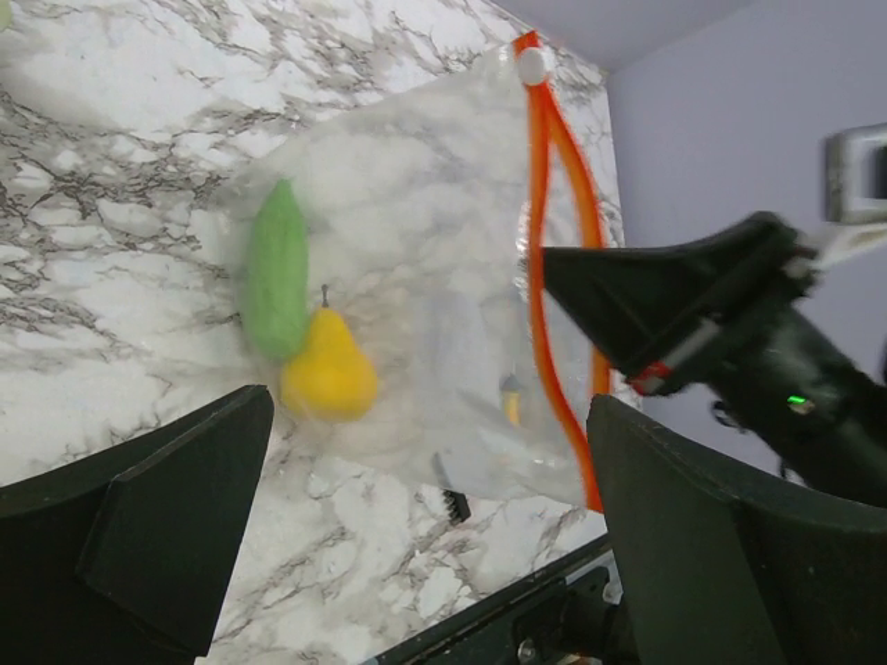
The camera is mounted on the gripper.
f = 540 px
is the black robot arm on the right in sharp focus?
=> no, it's a bit blurry
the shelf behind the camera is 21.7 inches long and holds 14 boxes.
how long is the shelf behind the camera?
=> 21.7 inches
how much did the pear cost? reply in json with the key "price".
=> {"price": "can't tell from the photo"}
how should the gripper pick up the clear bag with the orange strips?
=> pinch it gently by an orange strip
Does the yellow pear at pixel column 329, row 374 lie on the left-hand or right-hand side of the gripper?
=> left
